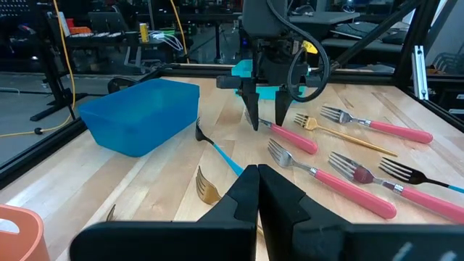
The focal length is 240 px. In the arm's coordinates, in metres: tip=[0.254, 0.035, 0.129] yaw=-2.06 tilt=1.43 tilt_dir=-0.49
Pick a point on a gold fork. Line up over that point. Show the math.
Gold fork: pixel (206, 191)
Spot straight below the gripper: below the image
Offset right in the image ≈ -0.043 m
Offset up in the image ≈ 0.140 m
Image right, in the arm's axes = (cos(yaw), sin(yaw)) = (cos(-2.06), sin(-2.06)) = (-0.470, -0.883)
Image up, in the arm's axes = (-sin(yaw), cos(yaw)) = (0.883, -0.470)
Move = offset right × image right + offset up × image up = -0.043 × (-0.470, -0.883) + 0.140 × (0.883, -0.470) = (0.144, -0.028) m
New position = tip + move = (0.254, 0.035) + (0.144, -0.028) = (0.398, 0.007) m
Distance to move = √(0.144² + (-0.028)²) = 0.147 m
Already lined up (within 0.02 m)? 0.147 ≥ 0.02, so no
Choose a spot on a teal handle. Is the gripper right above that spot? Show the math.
Teal handle: pixel (235, 167)
Spot straight below the gripper: below the image
Offset right in the image ≈ -0.007 m
Offset up in the image ≈ 0.191 m
Image right, in the arm's axes = (cos(yaw), sin(yaw)) = (cos(-2.06), sin(-2.06)) = (-0.470, -0.883)
Image up, in the arm's axes = (-sin(yaw), cos(yaw)) = (0.883, -0.470)
Move = offset right × image right + offset up × image up = -0.007 × (-0.470, -0.883) + 0.191 × (0.883, -0.470) = (0.172, -0.084) m
New position = tip + move = (0.254, 0.035) + (0.172, -0.084) = (0.426, -0.049) m
Distance to move = √(0.172² + (-0.084)²) = 0.191 m
Lined up (within 0.02 m)? 0.191 ≥ 0.02, so no
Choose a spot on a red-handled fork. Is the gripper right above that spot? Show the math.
Red-handled fork: pixel (337, 115)
Spot straight below the gripper: below the image
Offset right in the image ≈ 0.202 m
Offset up in the image ≈ 0.353 m
Image right, in the arm's axes = (cos(yaw), sin(yaw)) = (cos(-2.06), sin(-2.06)) = (-0.470, -0.883)
Image up, in the arm's axes = (-sin(yaw), cos(yaw)) = (0.883, -0.470)
Move = offset right × image right + offset up × image up = 0.202 × (-0.470, -0.883) + 0.353 × (0.883, -0.470) = (0.217, -0.344) m
New position = tip + move = (0.254, 0.035) + (0.217, -0.344) = (0.471, -0.309) m
Distance to move = √(0.217² + (-0.344)²) = 0.407 m
Lined up (within 0.02 m)? 0.407 ≥ 0.02, so no
